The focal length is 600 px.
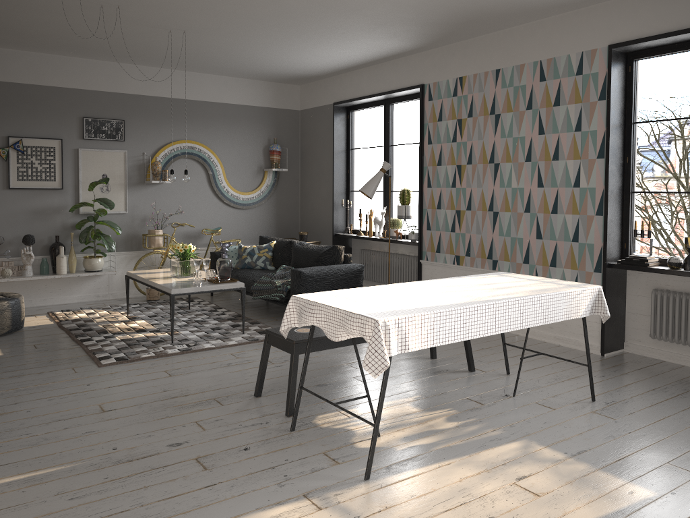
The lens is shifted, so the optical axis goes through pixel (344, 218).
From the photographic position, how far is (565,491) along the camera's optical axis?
2772mm

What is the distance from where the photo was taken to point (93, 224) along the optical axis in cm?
746

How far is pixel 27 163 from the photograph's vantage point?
699 cm

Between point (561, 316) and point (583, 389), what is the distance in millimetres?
910

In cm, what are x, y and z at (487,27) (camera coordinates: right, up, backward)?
(139, 186, -583)

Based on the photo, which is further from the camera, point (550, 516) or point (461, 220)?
point (461, 220)

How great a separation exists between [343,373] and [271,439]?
1282 mm

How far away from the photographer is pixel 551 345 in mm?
5420

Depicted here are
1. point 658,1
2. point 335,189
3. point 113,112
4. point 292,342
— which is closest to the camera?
point 292,342

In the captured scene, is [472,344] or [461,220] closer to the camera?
[472,344]

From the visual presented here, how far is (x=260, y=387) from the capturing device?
4014mm

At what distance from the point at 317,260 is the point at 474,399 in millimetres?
3029

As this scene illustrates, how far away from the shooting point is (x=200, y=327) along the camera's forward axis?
5.99 metres

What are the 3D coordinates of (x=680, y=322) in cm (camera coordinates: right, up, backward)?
(272, -85, -483)

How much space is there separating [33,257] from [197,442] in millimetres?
4607

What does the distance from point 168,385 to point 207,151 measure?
180 inches

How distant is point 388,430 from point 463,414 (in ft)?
1.81

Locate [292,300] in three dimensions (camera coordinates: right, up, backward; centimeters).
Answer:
(-31, -47, -344)

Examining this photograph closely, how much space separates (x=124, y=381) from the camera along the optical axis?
4.33 metres

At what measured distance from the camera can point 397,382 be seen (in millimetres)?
4354

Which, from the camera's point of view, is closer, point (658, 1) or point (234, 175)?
point (658, 1)

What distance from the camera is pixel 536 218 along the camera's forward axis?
565 cm

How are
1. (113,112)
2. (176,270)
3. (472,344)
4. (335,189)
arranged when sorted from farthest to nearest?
(335,189) → (113,112) → (176,270) → (472,344)
